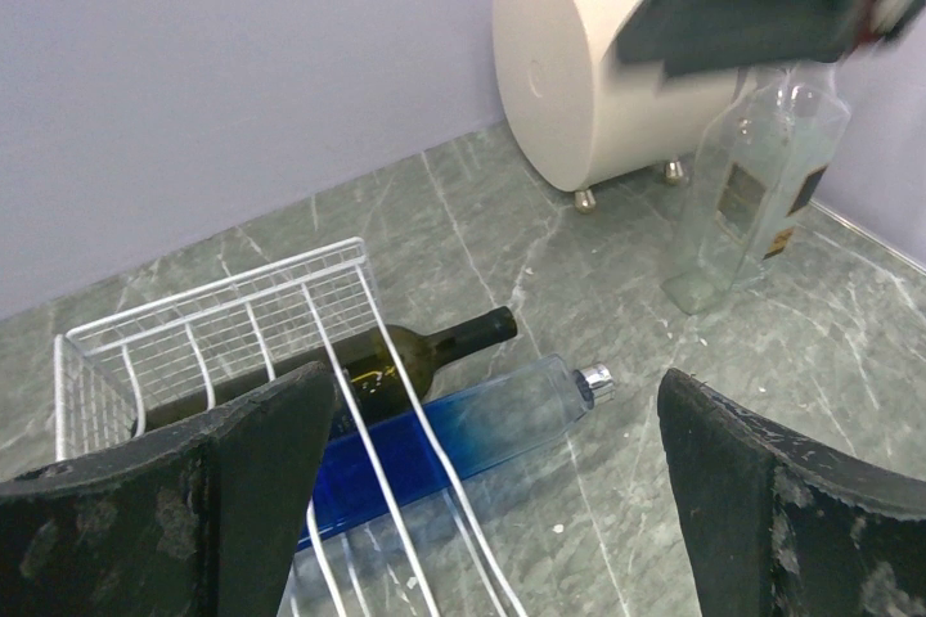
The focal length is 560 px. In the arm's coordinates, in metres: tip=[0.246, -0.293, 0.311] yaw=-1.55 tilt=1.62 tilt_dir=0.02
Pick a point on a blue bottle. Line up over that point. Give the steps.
Blue bottle: pixel (475, 431)
Going straight down, the gripper lands: below the picture
Offset right in the picture ≈ -0.020 m
Offset up in the picture ≈ 0.112 m
Picture right, in the arm's axes = (cos(yaw), sin(yaw)) = (cos(-1.55), sin(-1.55)) = (0.021, -1.000)
Picture up, in the arm's axes = (-sin(yaw), cos(yaw)) = (1.000, 0.021)
Move = offset right × picture right + offset up × picture up = -0.020 × (0.021, -1.000) + 0.112 × (1.000, 0.021) = (0.112, 0.022) m
Target = tip + move = (0.246, -0.293) + (0.112, 0.022) = (0.358, -0.271) m
Distance to move = √(0.112² + 0.022²) = 0.114 m
Lined up already (within 0.02 m)? 0.114 ≥ 0.02, so no
